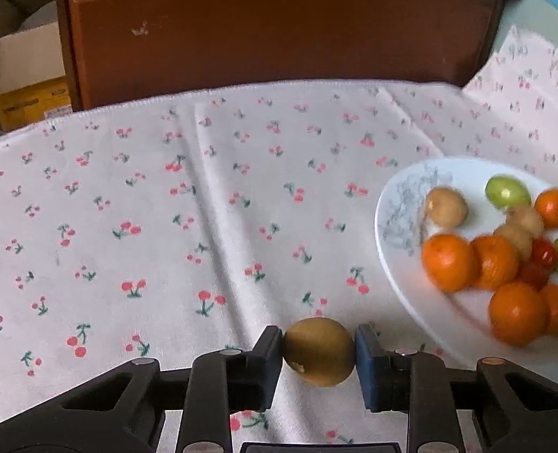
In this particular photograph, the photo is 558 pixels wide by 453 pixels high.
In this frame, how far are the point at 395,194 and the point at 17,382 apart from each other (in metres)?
0.248

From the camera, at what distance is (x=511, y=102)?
0.374m

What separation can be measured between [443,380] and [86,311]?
0.586 feet

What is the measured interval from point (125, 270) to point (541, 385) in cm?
20.3

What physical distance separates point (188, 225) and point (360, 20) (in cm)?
26.0

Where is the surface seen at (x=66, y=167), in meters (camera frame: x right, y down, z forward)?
(-0.163, -0.045, 0.274)

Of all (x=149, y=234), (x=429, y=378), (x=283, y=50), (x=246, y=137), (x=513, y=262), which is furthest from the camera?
(x=283, y=50)

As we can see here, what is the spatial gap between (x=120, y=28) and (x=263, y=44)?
0.132 m

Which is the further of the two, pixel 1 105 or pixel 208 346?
pixel 1 105

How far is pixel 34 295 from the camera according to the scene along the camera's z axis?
0.195 metres

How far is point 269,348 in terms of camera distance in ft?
0.406

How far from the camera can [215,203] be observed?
25.4 cm

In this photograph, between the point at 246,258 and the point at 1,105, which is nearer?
the point at 246,258

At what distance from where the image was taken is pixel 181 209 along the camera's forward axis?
0.821 ft

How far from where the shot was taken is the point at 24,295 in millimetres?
194

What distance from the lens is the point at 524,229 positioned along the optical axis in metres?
0.217

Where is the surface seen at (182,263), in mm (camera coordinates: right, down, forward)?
(-54, 20, 219)

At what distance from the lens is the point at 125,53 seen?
0.311 meters

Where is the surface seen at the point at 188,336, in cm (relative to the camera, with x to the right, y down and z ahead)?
(-4.5, 5.3, 18.7)

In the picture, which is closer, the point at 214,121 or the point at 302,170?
the point at 302,170

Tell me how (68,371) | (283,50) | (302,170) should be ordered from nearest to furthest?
1. (68,371)
2. (302,170)
3. (283,50)

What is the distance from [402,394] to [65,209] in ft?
0.777

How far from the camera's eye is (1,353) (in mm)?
166
